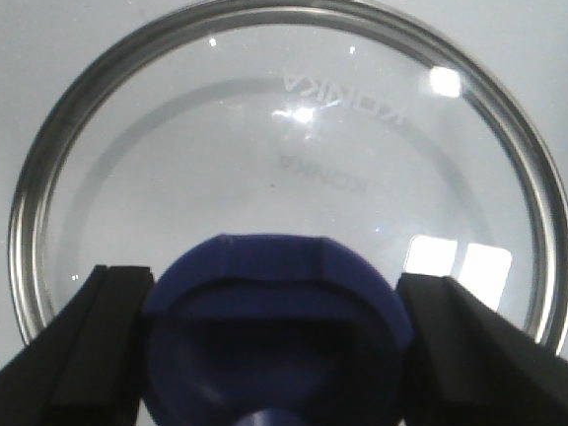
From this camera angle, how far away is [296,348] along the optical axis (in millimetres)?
90

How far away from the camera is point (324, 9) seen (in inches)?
5.77

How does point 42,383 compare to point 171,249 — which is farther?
point 171,249

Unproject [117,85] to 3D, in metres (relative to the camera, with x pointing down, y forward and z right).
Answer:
(-0.041, 0.152, -0.053)

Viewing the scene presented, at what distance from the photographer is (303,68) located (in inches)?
6.69

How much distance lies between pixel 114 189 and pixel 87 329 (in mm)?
100

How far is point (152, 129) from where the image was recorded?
0.174 m

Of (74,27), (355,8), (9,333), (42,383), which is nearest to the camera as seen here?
(42,383)

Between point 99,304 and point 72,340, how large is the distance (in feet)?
0.033

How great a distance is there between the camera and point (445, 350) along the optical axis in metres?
0.088

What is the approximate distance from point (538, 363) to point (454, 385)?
0.53 inches

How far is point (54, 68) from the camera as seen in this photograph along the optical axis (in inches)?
6.65

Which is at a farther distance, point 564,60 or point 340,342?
point 564,60

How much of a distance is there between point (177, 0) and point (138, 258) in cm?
9.5

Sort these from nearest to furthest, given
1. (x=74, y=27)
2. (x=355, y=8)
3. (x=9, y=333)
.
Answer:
(x=355, y=8)
(x=74, y=27)
(x=9, y=333)

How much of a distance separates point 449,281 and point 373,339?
0.084ft

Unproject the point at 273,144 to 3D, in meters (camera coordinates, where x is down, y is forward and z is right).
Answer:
(-0.025, 0.175, -0.004)

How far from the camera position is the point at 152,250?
7.22 inches

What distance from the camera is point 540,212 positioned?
153 millimetres

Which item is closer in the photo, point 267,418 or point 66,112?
point 267,418

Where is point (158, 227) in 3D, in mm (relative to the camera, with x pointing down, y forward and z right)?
(5, 182, -47)

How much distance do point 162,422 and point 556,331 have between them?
12.5cm

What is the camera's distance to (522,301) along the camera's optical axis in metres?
0.187
